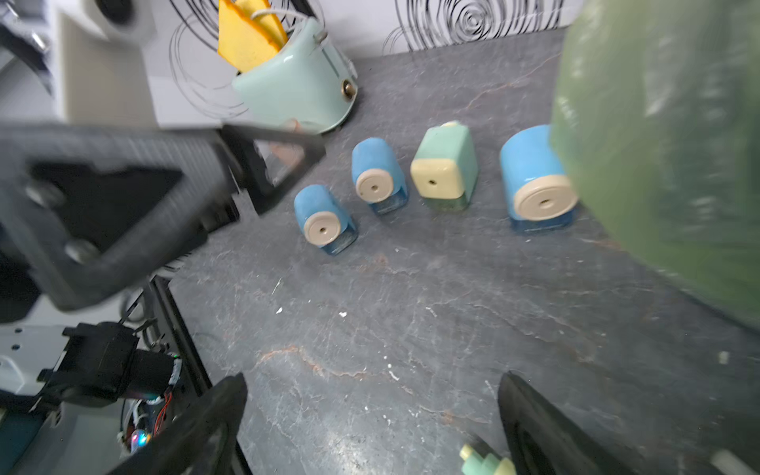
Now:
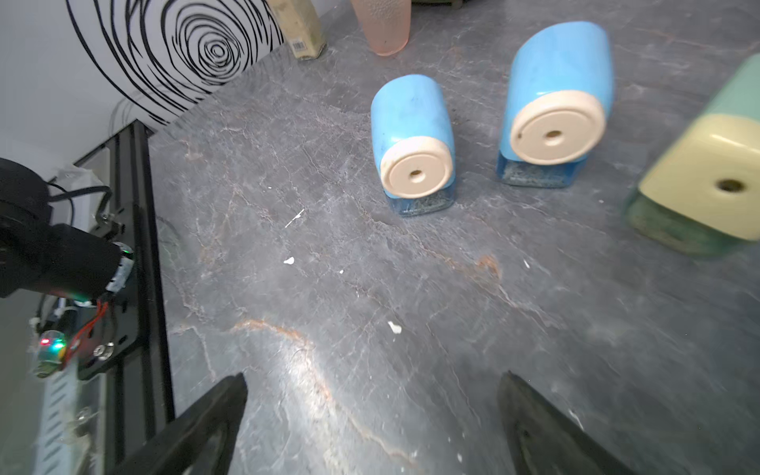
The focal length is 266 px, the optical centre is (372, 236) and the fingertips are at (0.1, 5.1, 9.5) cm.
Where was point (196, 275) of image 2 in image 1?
[225, 348]
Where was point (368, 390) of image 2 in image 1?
[336, 352]
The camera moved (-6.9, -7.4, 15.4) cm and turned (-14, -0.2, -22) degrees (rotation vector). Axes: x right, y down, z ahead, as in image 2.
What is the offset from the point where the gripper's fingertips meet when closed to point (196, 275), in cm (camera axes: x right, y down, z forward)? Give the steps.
Match in image 1: (225, 348)
Lens distortion: small, but non-square pixels can throw off triangulation
Depth by eye ≈ 27.7 cm
Right of the camera ≈ -18.3 cm
Down from the camera ≈ 3.8 cm
From the fingertips = (right, down, depth) − fingertips = (-18.3, 3.8, 27.7) − (0.1, 5.1, 9.5) = (-18.4, -1.3, 18.2) cm
Between the fingers? no
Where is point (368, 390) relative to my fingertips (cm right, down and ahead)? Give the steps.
Match in image 1: (336, 352)
Lens distortion: small
Without the rotation = (336, 352) rotated by (14, 0.2, 22) degrees = (313, 262)
Parallax in y = 262 − 390 = -128 px
Pixels from centre = 262 − 236 = 26 px
Depth = (focal length × move down − pixels from centre × move ahead) ÷ parallax = (266 × (-7.4) − 26 × 15.4) ÷ (-128) = (-1968.4 − 400.4) ÷ (-128) = -2368.8 ÷ (-128) = 18.5 cm
Right of the camera ≈ -0.2 cm
Down from the camera ≈ 10.0 cm
From the fingertips = (right, down, depth) − fingertips = (-0.2, 10.0, 18.5) − (0.1, 5.1, 9.5) = (-0.3, 4.9, 9.0) cm
Between the fingers? no
